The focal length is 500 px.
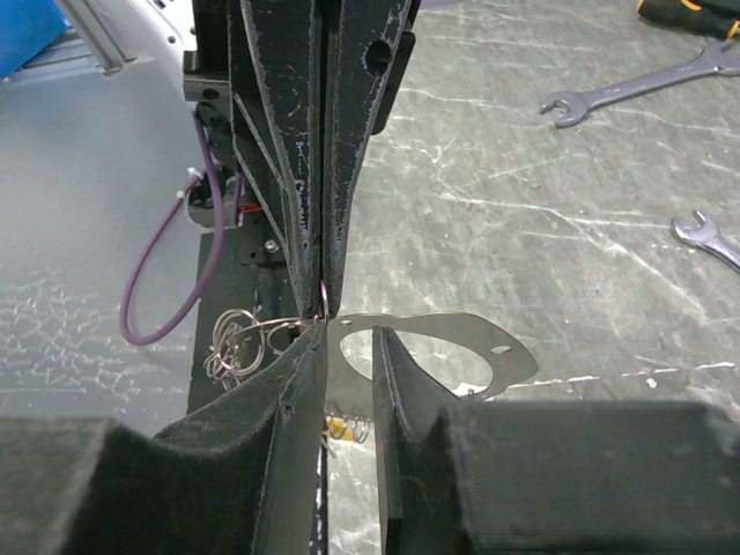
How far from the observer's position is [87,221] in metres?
0.56

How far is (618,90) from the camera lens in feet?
1.71

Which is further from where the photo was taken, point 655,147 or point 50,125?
point 50,125

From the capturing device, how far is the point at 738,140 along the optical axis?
473 mm

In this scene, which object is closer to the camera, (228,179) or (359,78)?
(359,78)

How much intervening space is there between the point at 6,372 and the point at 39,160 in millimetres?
288

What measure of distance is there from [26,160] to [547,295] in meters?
0.64

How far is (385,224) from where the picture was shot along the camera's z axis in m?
0.49

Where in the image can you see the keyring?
(236, 346)

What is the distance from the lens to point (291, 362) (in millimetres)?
112

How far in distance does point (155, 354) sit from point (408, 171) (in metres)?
0.30

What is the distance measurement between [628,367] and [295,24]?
0.37 metres

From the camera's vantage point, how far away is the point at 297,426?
91 millimetres

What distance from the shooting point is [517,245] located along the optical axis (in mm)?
457

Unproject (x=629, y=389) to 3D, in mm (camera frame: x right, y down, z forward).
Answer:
(198, 85, 382)

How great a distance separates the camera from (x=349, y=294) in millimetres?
462

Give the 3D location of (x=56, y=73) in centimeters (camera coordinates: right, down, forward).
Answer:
(-45.2, -29.3, 71.3)

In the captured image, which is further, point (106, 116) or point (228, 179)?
point (106, 116)
